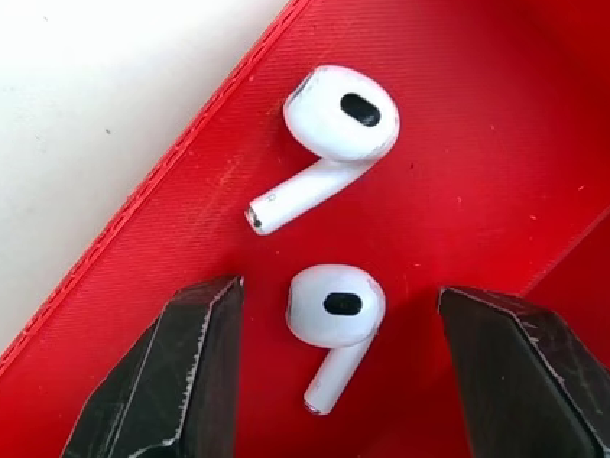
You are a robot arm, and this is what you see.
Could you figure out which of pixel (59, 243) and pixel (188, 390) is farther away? pixel (59, 243)
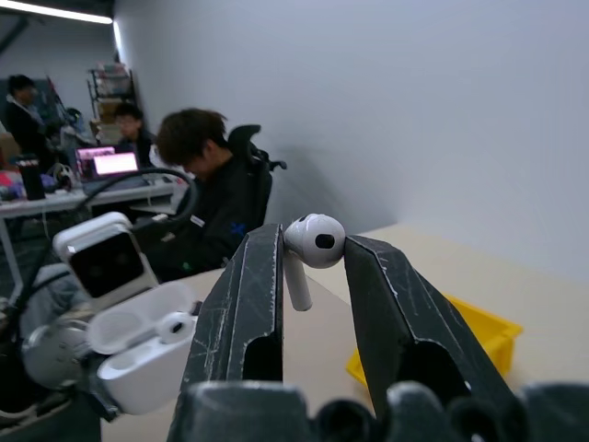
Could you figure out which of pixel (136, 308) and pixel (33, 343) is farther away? pixel (33, 343)
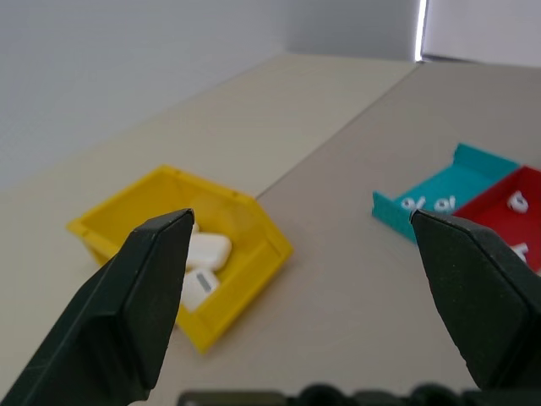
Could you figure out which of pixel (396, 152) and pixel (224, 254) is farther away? pixel (396, 152)
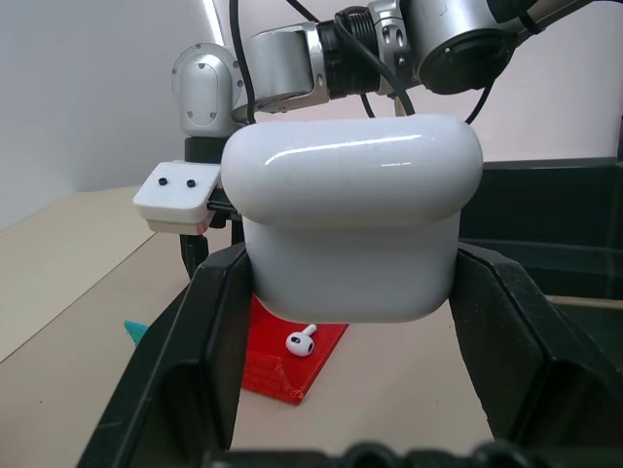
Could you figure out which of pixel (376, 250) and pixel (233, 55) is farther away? pixel (233, 55)
